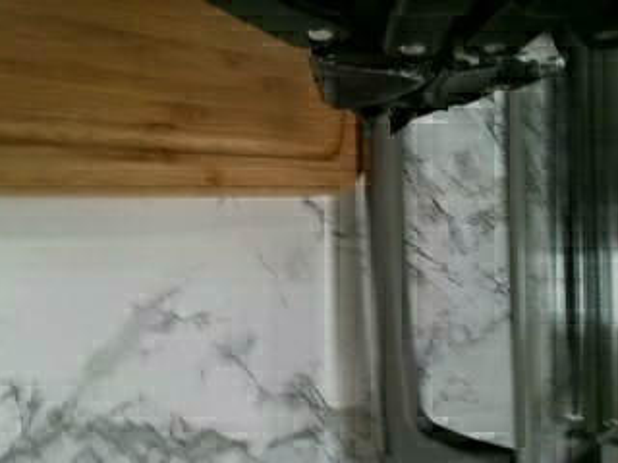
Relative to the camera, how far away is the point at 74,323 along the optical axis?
7.98 inches

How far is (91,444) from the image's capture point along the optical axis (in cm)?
20.5

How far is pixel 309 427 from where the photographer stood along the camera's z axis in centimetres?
26.7

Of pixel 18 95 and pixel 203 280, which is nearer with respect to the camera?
pixel 18 95

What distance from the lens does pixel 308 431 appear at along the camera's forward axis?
266 millimetres

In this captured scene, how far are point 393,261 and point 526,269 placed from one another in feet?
0.17

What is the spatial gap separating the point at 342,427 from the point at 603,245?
206 millimetres

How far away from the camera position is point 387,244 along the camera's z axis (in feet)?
0.83

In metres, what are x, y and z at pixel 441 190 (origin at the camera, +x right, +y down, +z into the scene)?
(0.073, -0.023, 0.332)

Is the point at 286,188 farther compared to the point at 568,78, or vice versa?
the point at 568,78

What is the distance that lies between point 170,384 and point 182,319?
0.03 meters

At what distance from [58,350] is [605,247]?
319mm

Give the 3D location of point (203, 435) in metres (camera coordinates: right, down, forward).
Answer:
(-0.041, 0.080, 0.233)

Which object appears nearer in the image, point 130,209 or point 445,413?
point 130,209

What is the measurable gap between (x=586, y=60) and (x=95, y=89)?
318mm

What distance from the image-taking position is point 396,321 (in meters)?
0.25

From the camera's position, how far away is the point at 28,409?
192mm

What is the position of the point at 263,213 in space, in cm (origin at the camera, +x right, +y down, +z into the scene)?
(-2.0, -0.8, 25.6)

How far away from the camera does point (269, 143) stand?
235mm

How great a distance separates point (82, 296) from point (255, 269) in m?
0.07

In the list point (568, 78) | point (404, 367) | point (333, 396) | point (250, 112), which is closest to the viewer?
point (250, 112)

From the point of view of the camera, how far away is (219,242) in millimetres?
241

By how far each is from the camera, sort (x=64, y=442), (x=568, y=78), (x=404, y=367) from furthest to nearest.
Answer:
(x=568, y=78)
(x=404, y=367)
(x=64, y=442)
